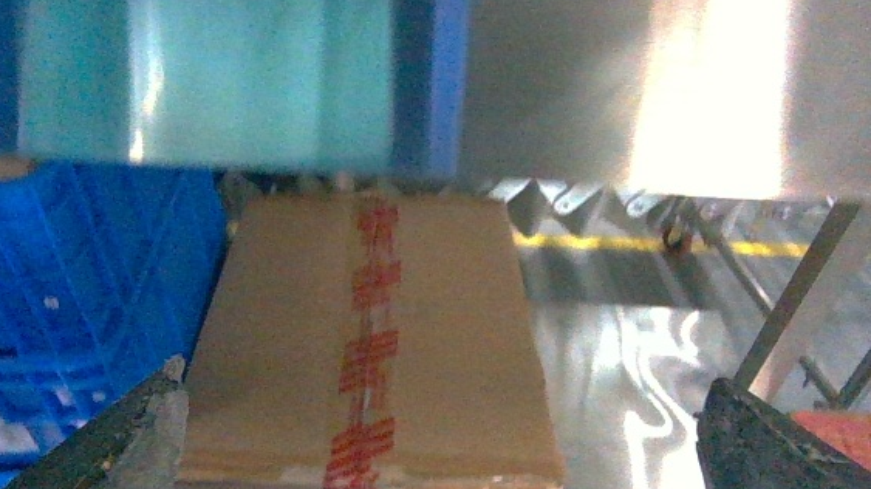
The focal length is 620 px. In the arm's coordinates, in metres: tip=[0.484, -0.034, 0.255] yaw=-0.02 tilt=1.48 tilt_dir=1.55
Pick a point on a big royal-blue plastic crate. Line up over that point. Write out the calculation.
Big royal-blue plastic crate: pixel (40, 291)
Going straight down, the gripper lands: below the picture
Gap right in the picture ≈ -0.261 m
Gap up in the picture ≈ 0.268 m
Picture right, in the arm's axes = (cos(yaw), sin(yaw)) = (cos(-0.02), sin(-0.02)) = (1.000, -0.020)
Picture up, in the arm's axes = (-sin(yaw), cos(yaw)) = (0.020, 1.000)
Move = gap right × picture right + gap up × picture up = -0.261 × (1.000, -0.020) + 0.268 × (0.020, 1.000) = (-0.256, 0.273) m
New position = tip + move = (0.484, -0.034) + (-0.256, 0.273) = (0.228, 0.239) m
Distance to move = √((-0.256)² + 0.273²) = 0.374 m
Lined up to begin with (within 0.02 m)? 0.374 ≥ 0.02, so no
